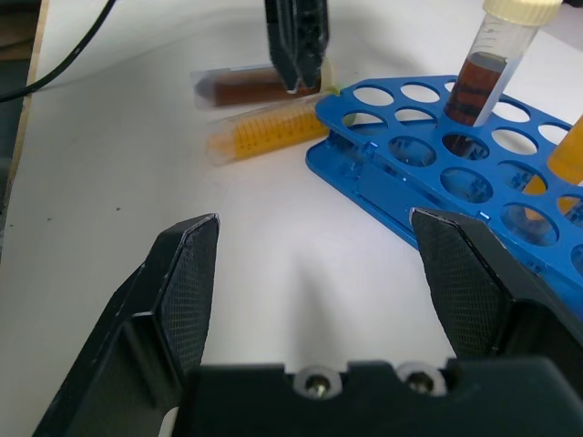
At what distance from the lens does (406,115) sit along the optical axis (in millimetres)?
240

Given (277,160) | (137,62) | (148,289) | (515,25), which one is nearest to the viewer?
(148,289)

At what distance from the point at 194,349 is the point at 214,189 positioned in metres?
0.16

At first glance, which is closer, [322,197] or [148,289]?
[148,289]

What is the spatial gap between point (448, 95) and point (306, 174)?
113 mm

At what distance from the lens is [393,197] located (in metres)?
0.20

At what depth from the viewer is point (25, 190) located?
21.2 centimetres

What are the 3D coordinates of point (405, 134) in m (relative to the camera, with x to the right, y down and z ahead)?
(0.070, -0.049, 0.211)

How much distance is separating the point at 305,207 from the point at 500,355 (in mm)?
163

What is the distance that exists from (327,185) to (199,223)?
16.1 cm

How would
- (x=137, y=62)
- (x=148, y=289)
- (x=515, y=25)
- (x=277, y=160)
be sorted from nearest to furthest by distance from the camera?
(x=148, y=289), (x=515, y=25), (x=277, y=160), (x=137, y=62)

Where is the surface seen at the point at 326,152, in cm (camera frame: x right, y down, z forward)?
(2.8, -4.6, 25.4)

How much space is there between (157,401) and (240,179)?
176mm

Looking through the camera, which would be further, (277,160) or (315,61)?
(277,160)

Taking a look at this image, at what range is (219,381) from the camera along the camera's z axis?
0.05 m

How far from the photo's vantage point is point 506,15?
0.584ft

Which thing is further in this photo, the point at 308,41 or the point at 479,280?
the point at 308,41

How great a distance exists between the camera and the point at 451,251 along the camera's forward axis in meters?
0.08

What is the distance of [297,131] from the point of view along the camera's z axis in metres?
0.26

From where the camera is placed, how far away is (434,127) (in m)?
0.22

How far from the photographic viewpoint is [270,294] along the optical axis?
180 millimetres

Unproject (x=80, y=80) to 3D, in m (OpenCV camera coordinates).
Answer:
(-0.169, -0.113, 0.291)

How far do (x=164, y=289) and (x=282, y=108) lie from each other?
0.22 metres
